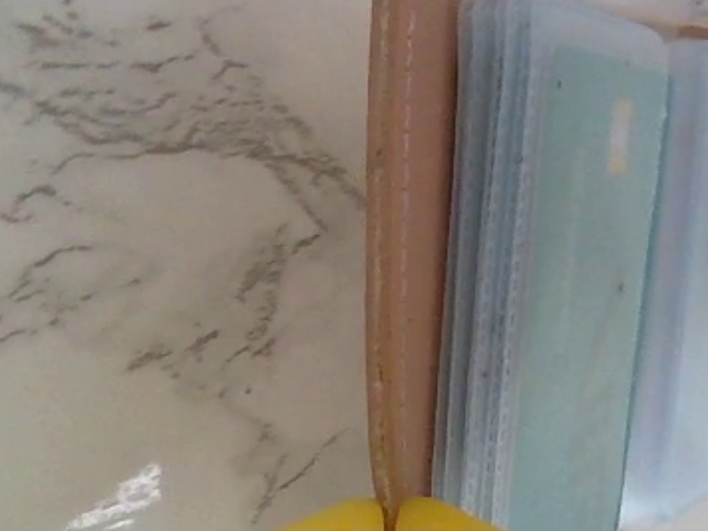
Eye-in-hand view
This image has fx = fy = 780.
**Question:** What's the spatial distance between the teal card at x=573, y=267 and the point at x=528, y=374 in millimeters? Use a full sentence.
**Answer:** The Euclidean distance from the teal card at x=573, y=267 to the point at x=528, y=374 measures 17 mm.

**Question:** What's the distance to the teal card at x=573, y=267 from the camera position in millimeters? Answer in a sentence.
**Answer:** The distance between the camera and the teal card at x=573, y=267 comes out to 109 mm.

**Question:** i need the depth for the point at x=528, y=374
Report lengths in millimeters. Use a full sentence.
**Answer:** By my estimate, the point at x=528, y=374 is 103 mm from the camera.

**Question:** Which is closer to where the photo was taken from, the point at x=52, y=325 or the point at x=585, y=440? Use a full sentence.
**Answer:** Of the point at x=52, y=325 and the point at x=585, y=440, the one in front from the camera's view is the point at x=52, y=325.

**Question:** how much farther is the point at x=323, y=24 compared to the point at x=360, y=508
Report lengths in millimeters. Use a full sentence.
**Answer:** The range offset of the point at x=323, y=24 beyond the point at x=360, y=508 is 20 mm.

